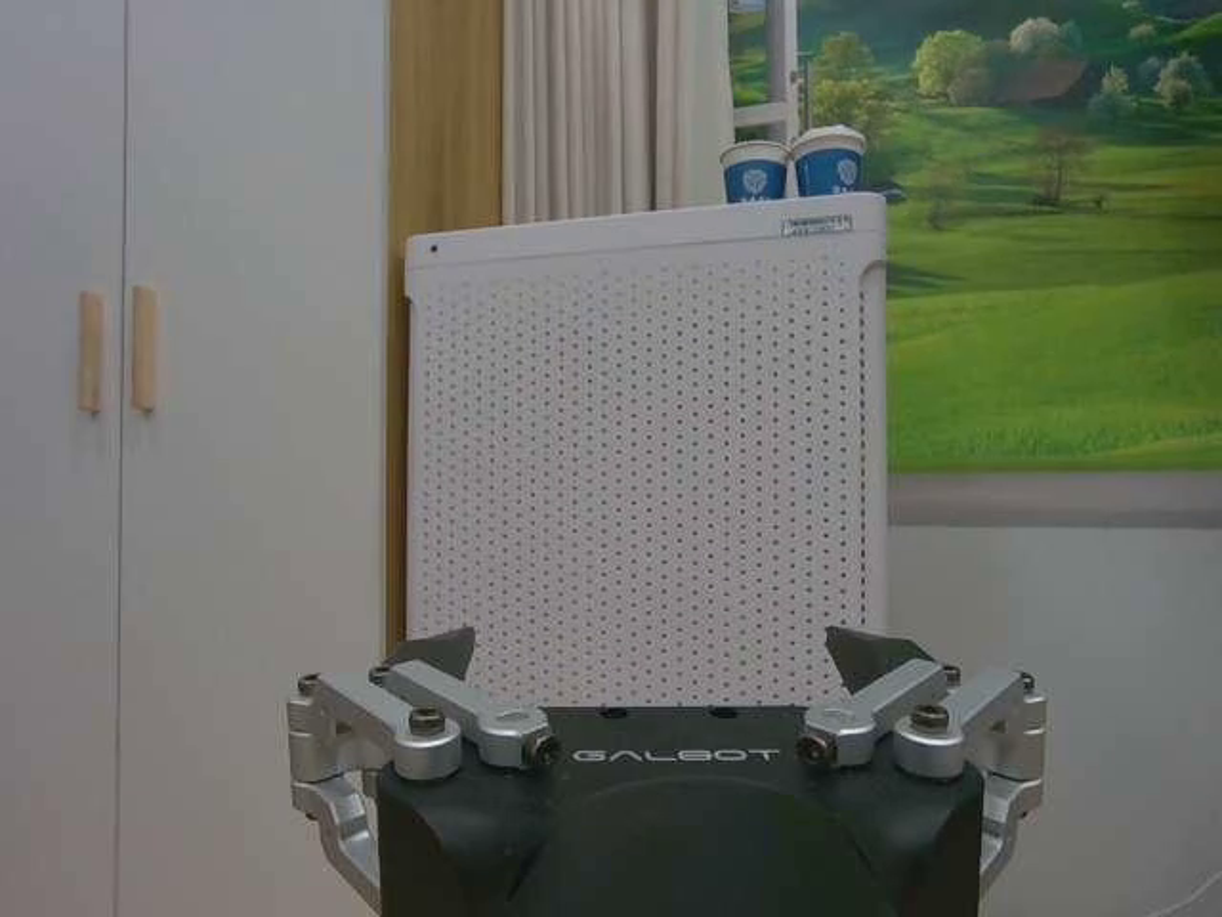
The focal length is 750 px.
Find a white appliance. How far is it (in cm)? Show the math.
Pixel: (646, 491)
Opposite edges: (412, 451), (885, 449)
Apparent size = √((885 − 412)² + (451 − 449)²) = 473 px
Physical size ≈ 51.8 cm
Distance = focal length × physical size ÷ apparent size = 750 × 51.8 ÷ 473 = 82.1 cm
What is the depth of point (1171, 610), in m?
1.086
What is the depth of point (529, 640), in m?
0.829
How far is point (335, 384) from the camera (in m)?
0.882
